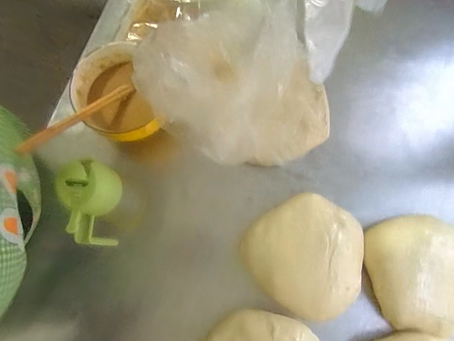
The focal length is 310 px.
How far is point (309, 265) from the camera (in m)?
0.424
